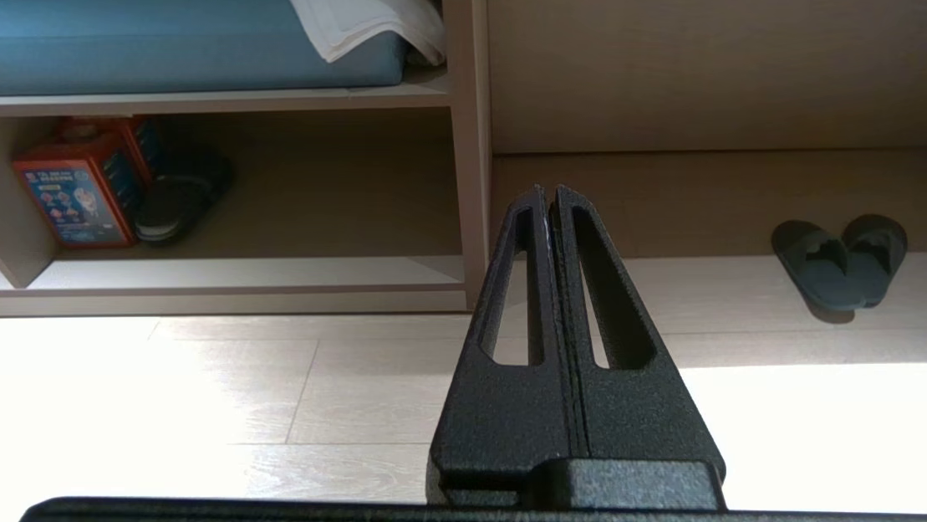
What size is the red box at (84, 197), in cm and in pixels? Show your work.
Real size ≈ 20.1 cm
Endpoints: (64, 143), (103, 247)
Apparent size = sqrt((103 - 64)^2 + (247 - 143)^2) = 111 px
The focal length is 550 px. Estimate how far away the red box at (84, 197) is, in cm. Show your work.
Distance from the camera = focal length * real size / apparent size = 550 * 20.1 / 111 = 99.6 cm
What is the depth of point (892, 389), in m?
0.842
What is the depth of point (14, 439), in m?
0.817
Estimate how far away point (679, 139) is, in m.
1.338
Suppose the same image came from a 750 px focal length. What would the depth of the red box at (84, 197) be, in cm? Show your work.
Distance from the camera = focal length * real size / apparent size = 750 * 20.1 / 111 = 135.8 cm
